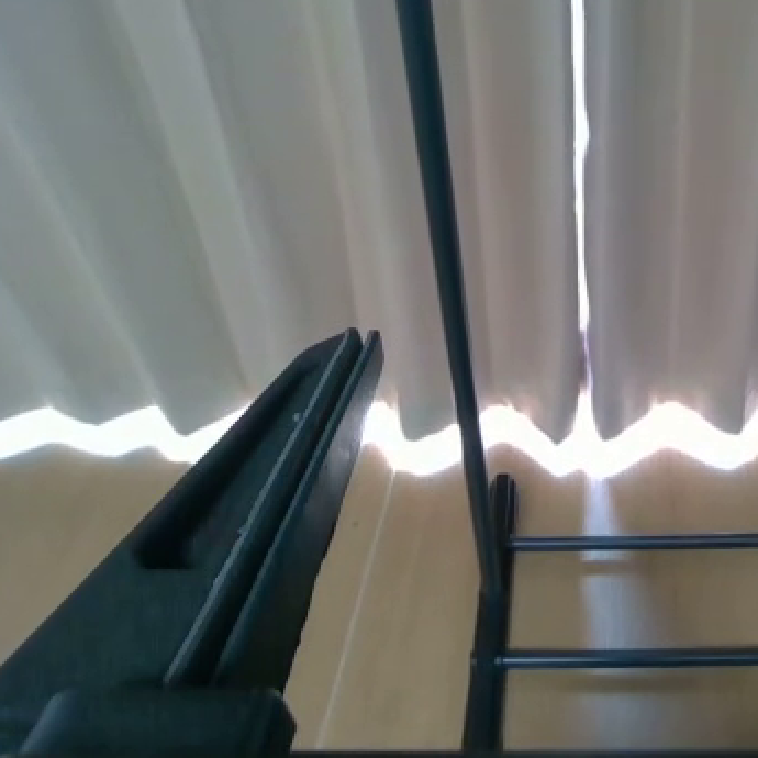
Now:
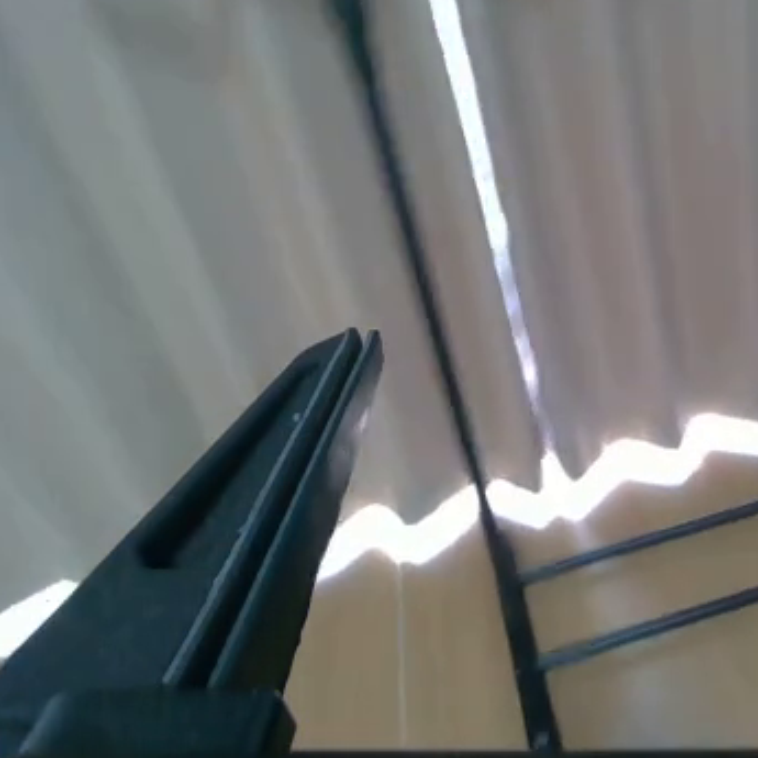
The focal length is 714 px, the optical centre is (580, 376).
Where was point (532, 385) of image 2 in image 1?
[584, 318]
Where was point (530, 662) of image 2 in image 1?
[494, 654]
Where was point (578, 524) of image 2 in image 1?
[600, 484]
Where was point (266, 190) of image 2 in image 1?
[297, 13]
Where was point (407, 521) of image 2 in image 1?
[408, 436]
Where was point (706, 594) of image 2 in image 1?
[719, 627]
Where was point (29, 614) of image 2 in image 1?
[15, 432]
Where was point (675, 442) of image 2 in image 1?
[737, 426]
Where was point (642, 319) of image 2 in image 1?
[735, 275]
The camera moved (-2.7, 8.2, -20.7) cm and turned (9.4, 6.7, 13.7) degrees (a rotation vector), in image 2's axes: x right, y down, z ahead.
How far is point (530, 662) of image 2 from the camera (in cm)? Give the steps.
Same point in image 1: (494, 654)
Lens distortion: small
Corrected for the turn = (494, 654) rotated by (-9.4, -6.7, -13.7) degrees = (488, 829)
Parallax in y = 829 - 662 = 167 px
Pixels from centre = 829 - 376 = 453 px
Depth = (focal length × move down - pixels from centre × move ahead) / parallax = (714 × 8.2 - 453 × (-20.7)) / 167 = (5854.8 - (-9377.1)) / 167 = 15231.9 / 167 = 91.2 cm
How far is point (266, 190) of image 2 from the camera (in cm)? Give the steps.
Same point in image 1: (297, 13)
Lens distortion: small
Corrected for the turn = (297, 13) rotated by (-9.4, -6.7, -13.7) degrees = (151, 217)
Parallax in x = 151 - 266 = -115 px
Pixels from centre = 151 - 580 = -429 px
Depth = (focal length × move right - pixels from centre × move ahead) / parallax = (714 × (-2.7) - (-429) × (-20.7)) / (-115) = (-1927.8 - 8880.3) / (-115) = -10808.1 / (-115) = 94.0 cm
